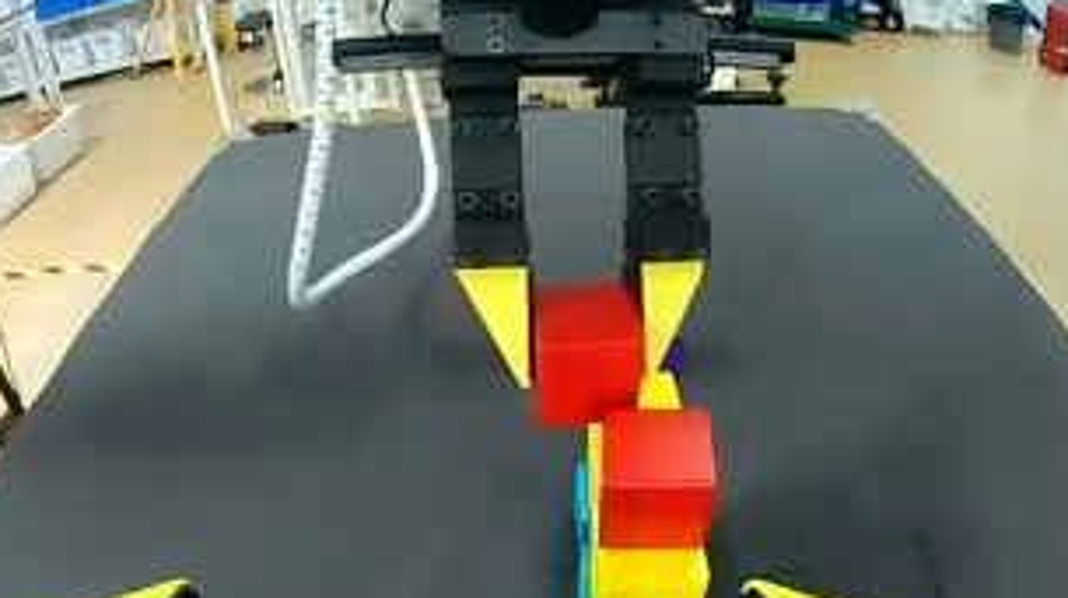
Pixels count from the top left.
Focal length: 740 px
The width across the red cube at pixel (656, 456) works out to 30mm.
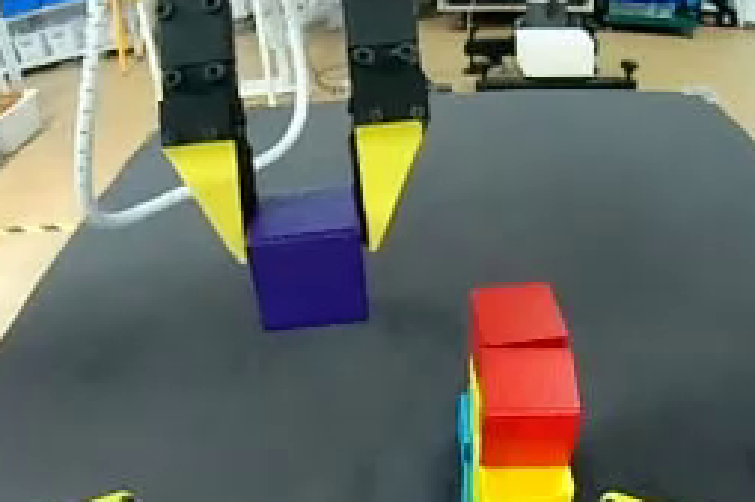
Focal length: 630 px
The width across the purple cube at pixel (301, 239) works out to 31mm.
